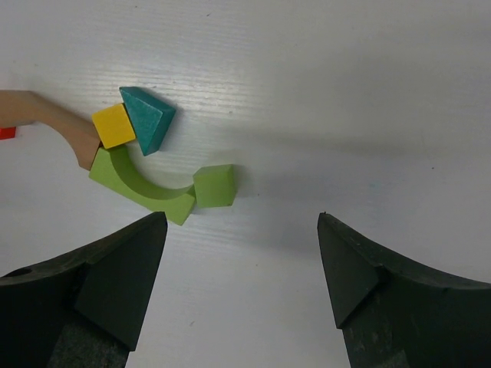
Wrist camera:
Operator: Does moving the green arch seen at <113, 170> to the image centre require increasing its x-coordinate?
Robot: Yes.
Operator: Would the teal triangle seen at <150, 115> be in the half of this photo touching the neighbouring image if the neighbour went on the right?
Robot: No.
Operator: If I'm facing the camera, should I look to my right or left of the small green cube seen at <215, 188> to find the green arch seen at <113, 170>?
Robot: Right.
Operator: If you cropped inward from the left edge of this photo, which would be cut off first, the small green cube seen at <215, 188> or the yellow cube seen at <111, 120>?
Robot: The yellow cube.
Operator: Sweeping your eyes across from the left edge, would the yellow cube seen at <111, 120> be seen after or before the midpoint?
Robot: Before.
